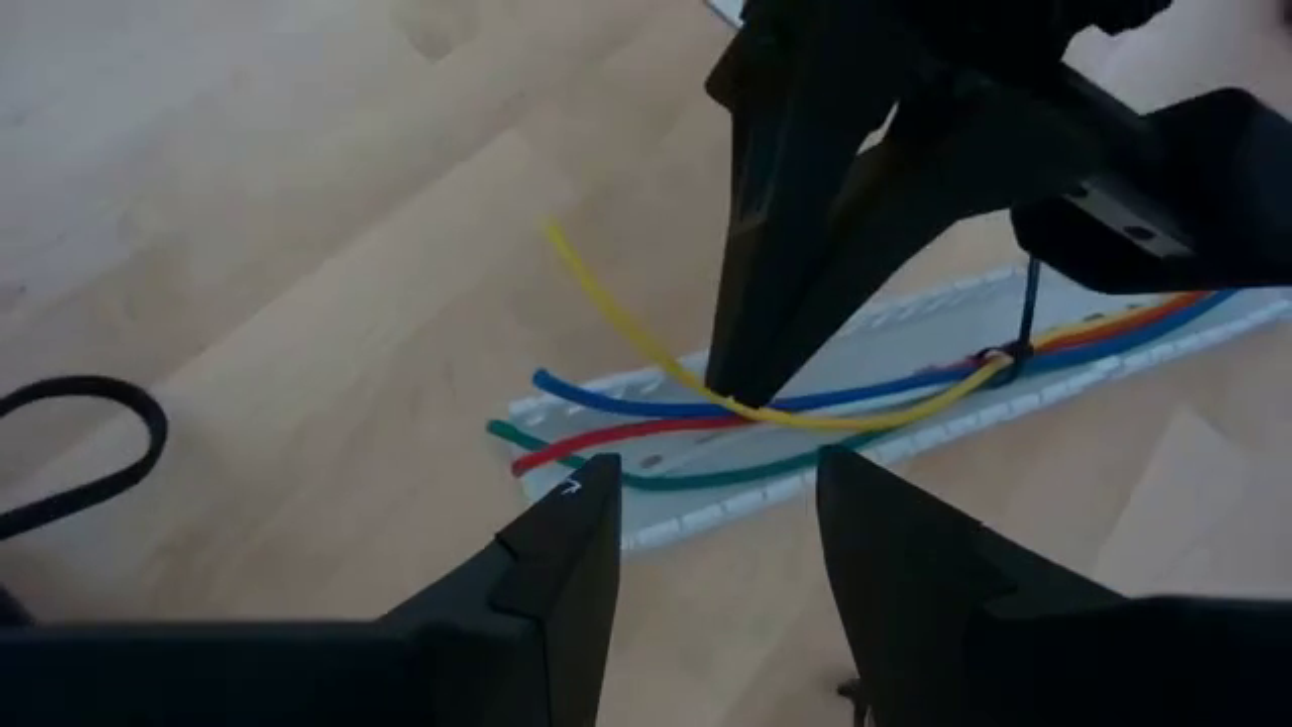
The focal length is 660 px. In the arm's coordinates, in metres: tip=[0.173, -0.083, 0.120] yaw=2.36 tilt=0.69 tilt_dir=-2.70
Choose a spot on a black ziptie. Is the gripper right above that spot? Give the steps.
Black ziptie: at (1024, 322)
Where the gripper would land: (580, 527)
Offset right in the picture ≈ 0.202 m
Offset up in the picture ≈ 0.093 m
Picture right, in the arm's axes = (cos(yaw), sin(yaw)) = (cos(2.36), sin(2.36)) = (-0.710, 0.704)
Picture up, in the arm's axes = (-sin(yaw), cos(yaw)) = (-0.704, -0.710)
Move = offset right * picture right + offset up * picture up = 0.202 * (-0.710, 0.704) + 0.093 * (-0.704, -0.710) = (-0.209, 0.076) m
Target = tip + move = (0.173, -0.083) + (-0.209, 0.076) = (-0.036, -0.007) m
Length of the move = sqrt((-0.209)^2 + 0.076^2) = 0.222 m
Lined up (within 0.02 m)? 0.222 >= 0.02, so no
